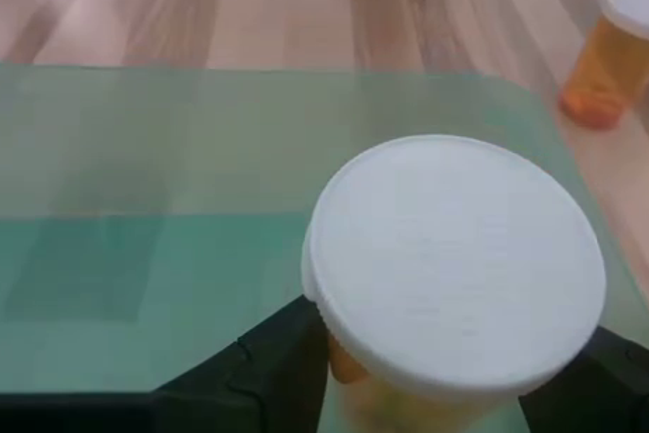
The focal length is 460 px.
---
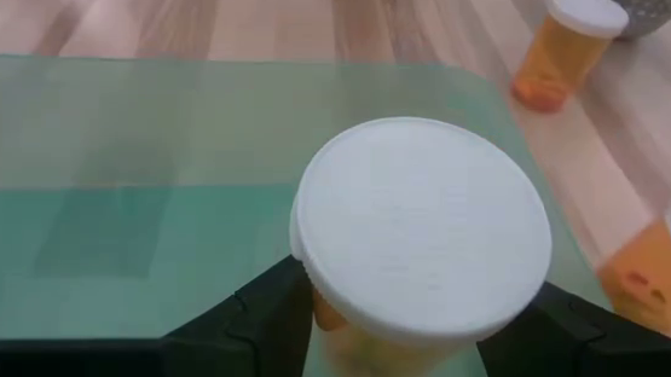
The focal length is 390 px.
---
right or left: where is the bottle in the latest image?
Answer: right
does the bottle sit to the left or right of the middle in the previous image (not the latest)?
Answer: right
